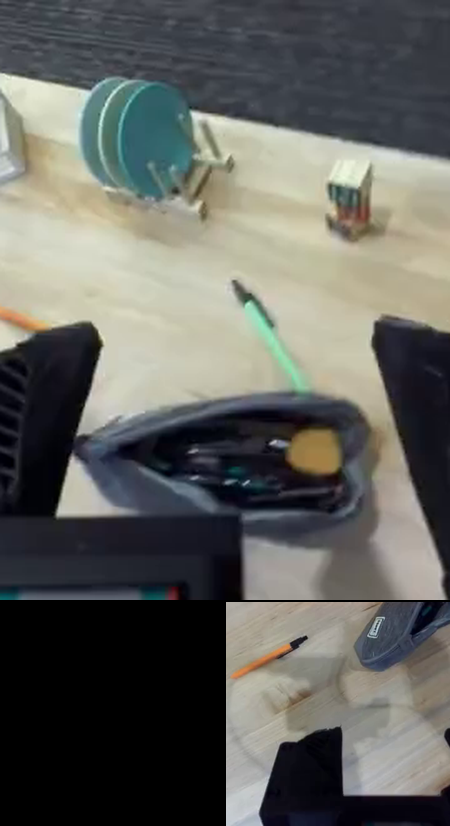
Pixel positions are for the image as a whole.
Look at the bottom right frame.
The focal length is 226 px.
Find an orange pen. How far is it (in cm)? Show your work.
Position in the image: (268, 657)
Edges: (232, 677), (307, 638)
Apparent span = sqrt((307 - 232)^2 + (677 - 638)^2) = 85 px
Real span ≈ 14.6 cm
Distance = focal length * real span / apparent span = 226 * 14.6 / 85 = 38.8 cm
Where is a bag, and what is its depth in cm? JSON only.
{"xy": [395, 636], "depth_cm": 35.2}
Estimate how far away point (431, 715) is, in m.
0.47
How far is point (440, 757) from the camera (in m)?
0.49
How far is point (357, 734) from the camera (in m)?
0.45
